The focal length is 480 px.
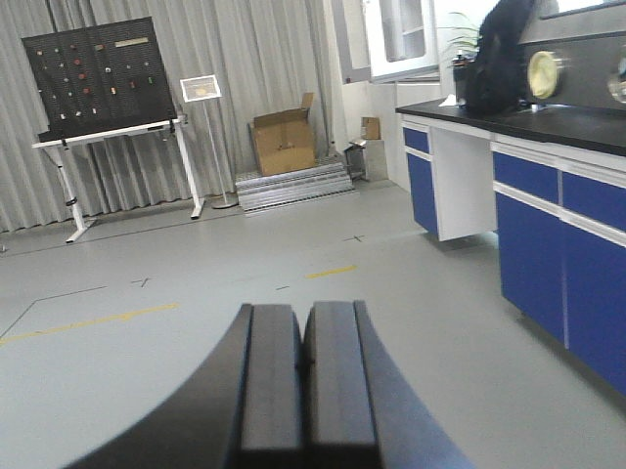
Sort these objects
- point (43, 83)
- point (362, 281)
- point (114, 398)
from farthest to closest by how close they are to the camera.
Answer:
point (43, 83), point (362, 281), point (114, 398)

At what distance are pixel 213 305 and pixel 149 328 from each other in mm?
316

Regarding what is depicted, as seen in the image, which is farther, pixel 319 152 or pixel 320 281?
pixel 319 152

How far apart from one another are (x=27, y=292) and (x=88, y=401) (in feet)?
5.09

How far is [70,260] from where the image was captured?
3.54m

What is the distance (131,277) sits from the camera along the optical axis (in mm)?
2981

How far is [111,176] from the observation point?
460.9 centimetres

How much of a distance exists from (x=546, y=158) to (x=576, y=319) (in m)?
0.47

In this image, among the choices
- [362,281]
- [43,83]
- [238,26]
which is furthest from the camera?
[238,26]

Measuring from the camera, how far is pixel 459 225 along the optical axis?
2461 mm

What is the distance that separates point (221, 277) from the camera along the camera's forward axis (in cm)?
272.5

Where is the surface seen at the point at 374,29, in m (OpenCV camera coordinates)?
(0.389, -0.991, 2.614)

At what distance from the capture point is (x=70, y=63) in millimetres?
3720

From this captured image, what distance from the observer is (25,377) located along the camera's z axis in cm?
203.1

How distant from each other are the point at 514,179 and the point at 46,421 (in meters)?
1.82

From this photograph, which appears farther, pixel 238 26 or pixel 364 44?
pixel 238 26

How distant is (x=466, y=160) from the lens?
237.0 centimetres

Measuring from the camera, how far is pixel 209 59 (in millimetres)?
4476

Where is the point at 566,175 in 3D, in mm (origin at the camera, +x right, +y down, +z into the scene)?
(714, -103, 1312)

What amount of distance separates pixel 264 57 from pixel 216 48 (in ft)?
1.46

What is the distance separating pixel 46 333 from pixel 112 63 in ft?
7.30

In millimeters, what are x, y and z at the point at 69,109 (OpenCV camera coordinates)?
(-1814, -811, 3804)

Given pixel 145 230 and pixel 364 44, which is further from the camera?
pixel 145 230
